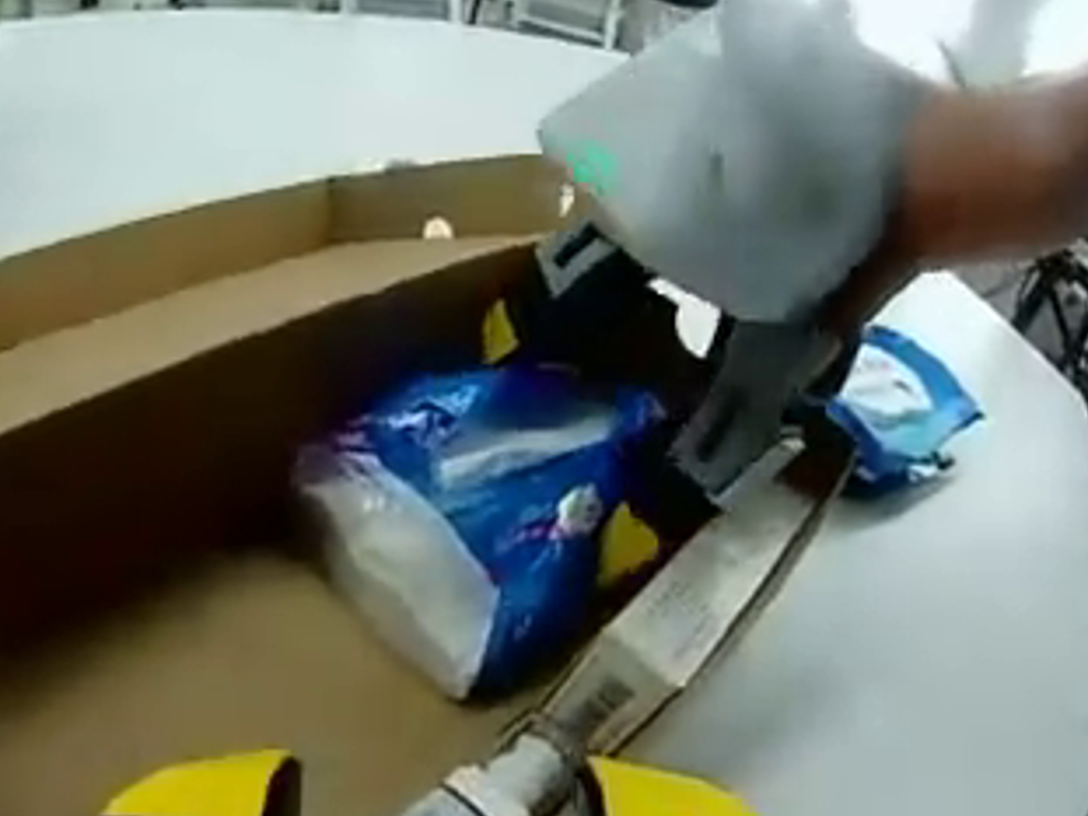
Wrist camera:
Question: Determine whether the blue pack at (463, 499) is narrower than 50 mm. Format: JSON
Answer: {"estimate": false}

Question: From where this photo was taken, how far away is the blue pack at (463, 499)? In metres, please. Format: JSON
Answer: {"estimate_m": 0.233}

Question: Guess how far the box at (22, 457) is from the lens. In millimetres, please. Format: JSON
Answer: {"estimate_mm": 168}

